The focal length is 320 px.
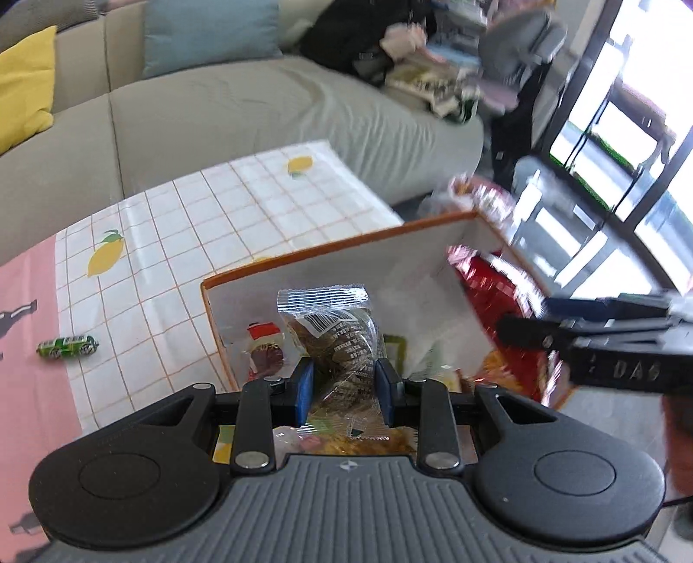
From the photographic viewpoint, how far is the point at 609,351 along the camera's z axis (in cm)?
9.3

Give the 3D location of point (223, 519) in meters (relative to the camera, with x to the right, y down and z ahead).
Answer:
(-0.022, 0.040, 0.042)

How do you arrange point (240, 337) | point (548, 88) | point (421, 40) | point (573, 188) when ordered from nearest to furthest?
point (240, 337) < point (421, 40) < point (548, 88) < point (573, 188)

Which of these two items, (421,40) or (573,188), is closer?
(421,40)

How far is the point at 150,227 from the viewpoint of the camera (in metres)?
0.374

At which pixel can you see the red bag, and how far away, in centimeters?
(490, 294), 17.8 centimeters

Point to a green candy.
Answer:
(67,347)

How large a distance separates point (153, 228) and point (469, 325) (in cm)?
43.1

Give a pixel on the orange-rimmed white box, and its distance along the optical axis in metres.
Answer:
[347,259], 0.283 metres

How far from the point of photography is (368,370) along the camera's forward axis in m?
0.135

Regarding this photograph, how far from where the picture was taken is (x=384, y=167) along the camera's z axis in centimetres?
74.8

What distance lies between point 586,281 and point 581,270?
0.080 metres

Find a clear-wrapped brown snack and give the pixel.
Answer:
(334, 334)

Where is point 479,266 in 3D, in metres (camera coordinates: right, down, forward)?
(0.080, -0.014, 0.185)

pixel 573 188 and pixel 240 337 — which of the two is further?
pixel 573 188

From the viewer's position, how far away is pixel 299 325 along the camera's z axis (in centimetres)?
14.0

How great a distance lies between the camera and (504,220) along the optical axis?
2.667 feet

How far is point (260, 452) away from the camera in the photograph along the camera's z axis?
6.3 cm

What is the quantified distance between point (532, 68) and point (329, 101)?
809 millimetres

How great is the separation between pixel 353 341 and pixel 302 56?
42.29 inches

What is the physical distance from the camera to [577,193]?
1.531 metres
